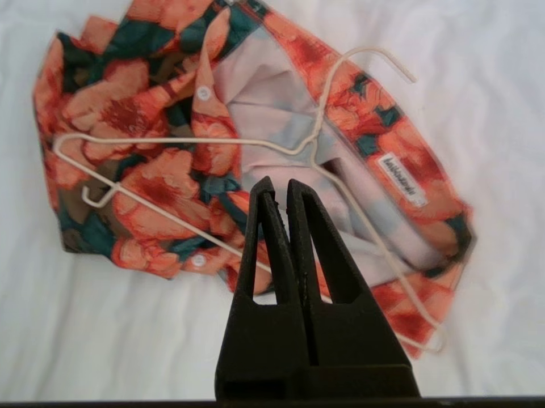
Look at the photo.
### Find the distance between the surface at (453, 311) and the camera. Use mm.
Looks like 375 millimetres.

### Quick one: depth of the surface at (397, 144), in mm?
Close to 324 millimetres.

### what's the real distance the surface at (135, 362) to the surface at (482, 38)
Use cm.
About 47.3 centimetres.

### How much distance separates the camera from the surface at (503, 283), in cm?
Around 37.7 centimetres.

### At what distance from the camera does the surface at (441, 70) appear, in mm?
The surface at (441, 70) sits about 364 millimetres away.

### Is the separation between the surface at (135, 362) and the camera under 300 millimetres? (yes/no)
No

